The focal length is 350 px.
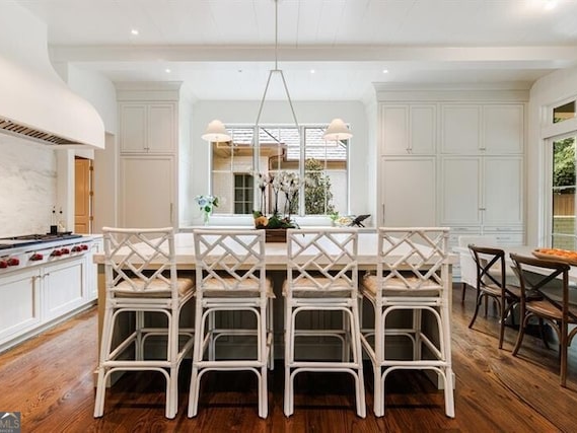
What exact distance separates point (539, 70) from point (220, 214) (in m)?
4.90

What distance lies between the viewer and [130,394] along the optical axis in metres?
2.19

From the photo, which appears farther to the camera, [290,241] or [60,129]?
[60,129]

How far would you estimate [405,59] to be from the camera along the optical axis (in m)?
3.84

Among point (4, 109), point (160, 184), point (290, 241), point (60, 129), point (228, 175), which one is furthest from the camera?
point (228, 175)

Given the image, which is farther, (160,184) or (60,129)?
(160,184)

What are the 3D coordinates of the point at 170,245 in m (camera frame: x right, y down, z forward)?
(-0.66, 0.16, 1.96)

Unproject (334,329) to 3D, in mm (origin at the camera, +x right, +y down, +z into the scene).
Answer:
(341, 845, 2650)

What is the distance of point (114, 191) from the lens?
193 inches

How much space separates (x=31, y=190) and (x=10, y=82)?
4.78ft

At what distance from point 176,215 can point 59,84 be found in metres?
2.34

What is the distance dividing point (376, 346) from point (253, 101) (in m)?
4.65

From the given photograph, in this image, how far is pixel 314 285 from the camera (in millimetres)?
2050

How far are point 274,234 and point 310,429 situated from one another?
1448 mm

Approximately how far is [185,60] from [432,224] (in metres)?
3.93

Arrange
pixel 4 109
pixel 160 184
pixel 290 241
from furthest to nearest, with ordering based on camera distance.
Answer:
pixel 160 184, pixel 4 109, pixel 290 241

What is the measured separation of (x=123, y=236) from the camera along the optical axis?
2.09m

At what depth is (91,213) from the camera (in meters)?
5.02

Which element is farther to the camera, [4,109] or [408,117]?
[408,117]

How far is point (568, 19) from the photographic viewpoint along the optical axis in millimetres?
3318

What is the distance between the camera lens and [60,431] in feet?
5.96

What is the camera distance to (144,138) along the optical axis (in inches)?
196

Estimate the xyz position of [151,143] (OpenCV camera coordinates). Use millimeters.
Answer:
(-1956, -1042, 4987)
